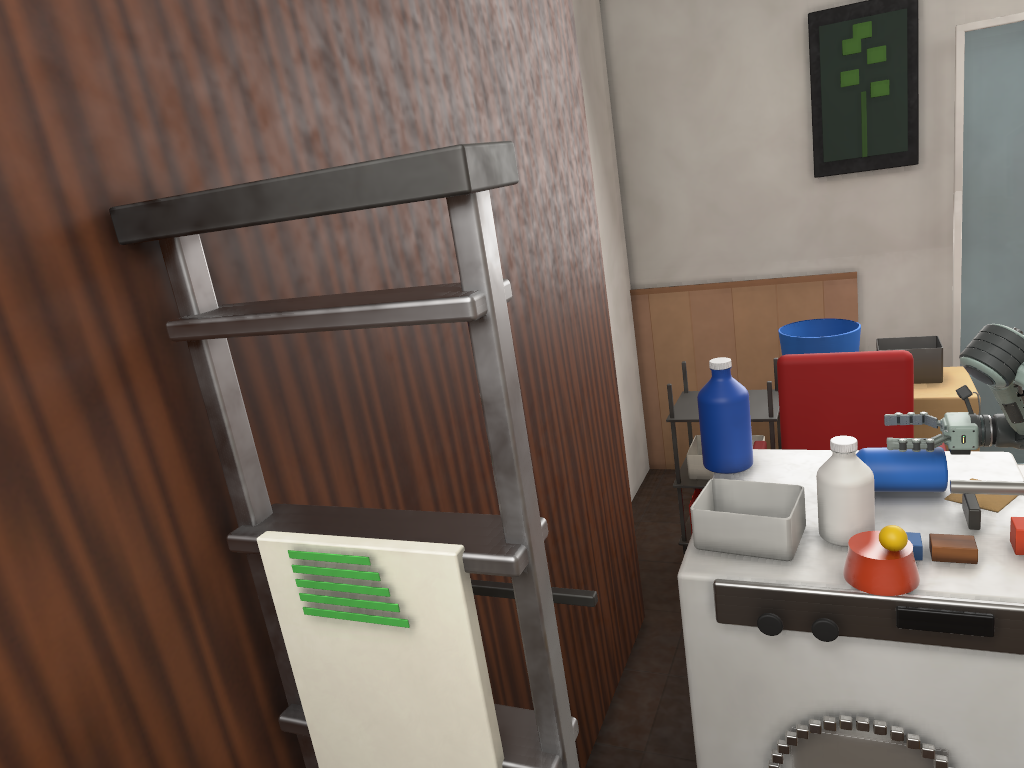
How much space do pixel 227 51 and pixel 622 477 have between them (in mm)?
1862

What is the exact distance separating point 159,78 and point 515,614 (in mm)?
1271

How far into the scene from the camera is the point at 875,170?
316.2 cm

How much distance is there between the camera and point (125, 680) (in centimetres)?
78.2

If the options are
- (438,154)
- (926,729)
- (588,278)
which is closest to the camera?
(438,154)

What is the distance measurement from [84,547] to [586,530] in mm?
1557

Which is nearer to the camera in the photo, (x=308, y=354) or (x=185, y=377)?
(x=185, y=377)

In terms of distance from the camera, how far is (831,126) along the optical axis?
313.8 centimetres

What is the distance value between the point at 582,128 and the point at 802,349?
4.381ft

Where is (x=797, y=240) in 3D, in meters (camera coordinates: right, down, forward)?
(1.290, -0.648, 3.367)

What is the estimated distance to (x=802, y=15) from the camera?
3.09m

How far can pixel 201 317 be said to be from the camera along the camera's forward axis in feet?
2.61

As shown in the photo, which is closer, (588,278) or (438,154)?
(438,154)

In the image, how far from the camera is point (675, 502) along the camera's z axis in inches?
140.57

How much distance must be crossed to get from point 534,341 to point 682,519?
1299 mm

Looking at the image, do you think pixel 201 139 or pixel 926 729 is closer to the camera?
pixel 201 139

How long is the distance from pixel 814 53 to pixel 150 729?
3308 mm

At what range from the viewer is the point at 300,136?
1056 millimetres

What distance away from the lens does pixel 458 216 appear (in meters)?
0.67

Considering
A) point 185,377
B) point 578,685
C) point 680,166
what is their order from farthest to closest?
point 680,166, point 578,685, point 185,377

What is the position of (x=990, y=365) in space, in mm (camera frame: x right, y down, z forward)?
(766, -30, 1193)

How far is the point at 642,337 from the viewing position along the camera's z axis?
3775mm

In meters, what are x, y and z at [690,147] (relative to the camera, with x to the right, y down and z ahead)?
(0.819, -1.085, 3.419)
